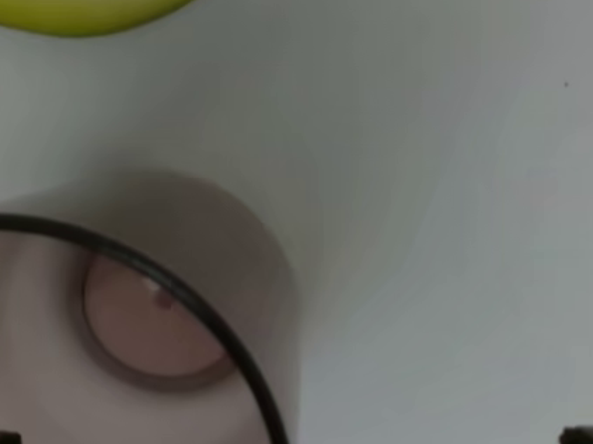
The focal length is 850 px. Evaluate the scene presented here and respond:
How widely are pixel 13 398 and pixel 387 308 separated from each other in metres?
0.087

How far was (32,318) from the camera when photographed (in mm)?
193

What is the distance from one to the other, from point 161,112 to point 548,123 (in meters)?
0.083

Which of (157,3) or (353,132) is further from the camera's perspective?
(353,132)

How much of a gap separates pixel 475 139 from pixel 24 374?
4.48 inches

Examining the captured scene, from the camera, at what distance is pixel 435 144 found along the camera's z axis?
0.614 feet

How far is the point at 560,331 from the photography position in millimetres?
193

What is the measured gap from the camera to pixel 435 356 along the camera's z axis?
0.637 feet

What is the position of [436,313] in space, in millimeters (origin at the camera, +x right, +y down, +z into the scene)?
(31, 20, 193)

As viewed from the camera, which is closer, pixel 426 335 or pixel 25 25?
pixel 25 25

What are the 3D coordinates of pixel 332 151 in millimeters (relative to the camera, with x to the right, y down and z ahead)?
(8, -15, 188)

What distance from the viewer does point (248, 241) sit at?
0.625 ft

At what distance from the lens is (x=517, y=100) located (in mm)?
185

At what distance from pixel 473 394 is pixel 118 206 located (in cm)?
9.0

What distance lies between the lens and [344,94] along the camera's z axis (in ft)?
0.609

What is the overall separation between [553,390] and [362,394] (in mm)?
42

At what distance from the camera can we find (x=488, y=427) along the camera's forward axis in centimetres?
19.6

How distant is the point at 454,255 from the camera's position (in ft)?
0.626

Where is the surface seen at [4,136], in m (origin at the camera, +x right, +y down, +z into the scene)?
(-0.065, -0.019, 0.189)
